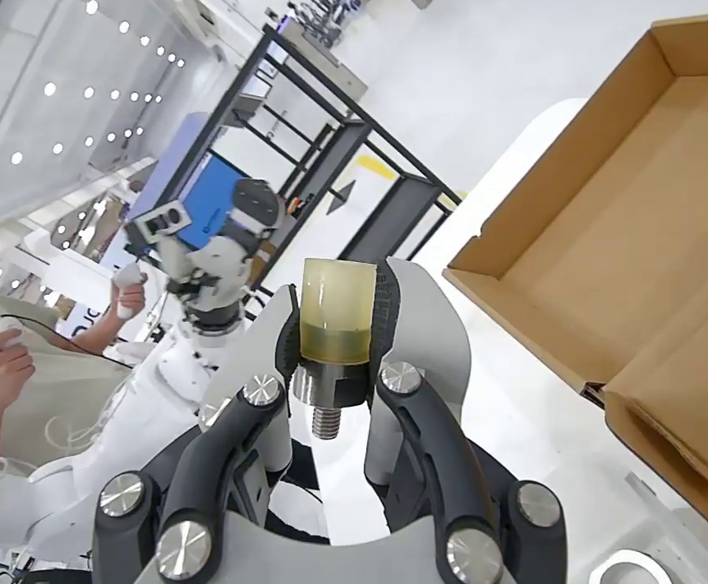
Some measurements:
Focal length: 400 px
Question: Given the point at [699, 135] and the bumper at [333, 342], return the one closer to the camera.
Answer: The bumper at [333, 342].

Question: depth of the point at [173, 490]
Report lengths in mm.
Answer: Roughly 68 millimeters.

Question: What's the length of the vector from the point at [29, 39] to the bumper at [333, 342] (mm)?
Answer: Roughly 5413 millimeters.

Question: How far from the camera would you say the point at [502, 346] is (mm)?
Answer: Roughly 410 millimeters.

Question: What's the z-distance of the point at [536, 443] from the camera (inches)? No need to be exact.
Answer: Roughly 13 inches.

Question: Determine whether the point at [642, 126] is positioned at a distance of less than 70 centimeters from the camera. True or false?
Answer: True.

